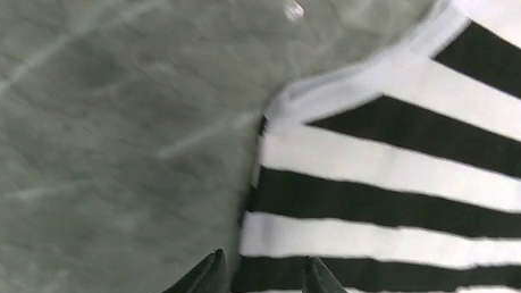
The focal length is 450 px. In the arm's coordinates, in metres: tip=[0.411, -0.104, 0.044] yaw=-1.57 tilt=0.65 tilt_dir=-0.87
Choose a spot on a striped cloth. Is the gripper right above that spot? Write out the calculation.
Striped cloth: at (460, 172)
Going straight down, the gripper lands at: (225, 223)
Gap right in the image ≈ 0.126 m
Gap up in the image ≈ -0.001 m
Image right, in the arm's axes = (cos(yaw), sin(yaw)) = (cos(-1.57), sin(-1.57)) = (0.001, -1.000)
Image up, in the arm's axes = (-sin(yaw), cos(yaw)) = (1.000, 0.001)
Move = gap right × image right + gap up × image up = 0.126 × (0.001, -1.000) + (-0.001) × (1.000, 0.001) = (-0.001, -0.126) m
Target = tip + move = (0.411, -0.104) + (-0.001, -0.126) = (0.410, -0.230) m
Distance to move = √((-0.001)² + (-0.126)²) = 0.126 m
Lined up (within 0.02 m)? 0.126 ≥ 0.02, so no
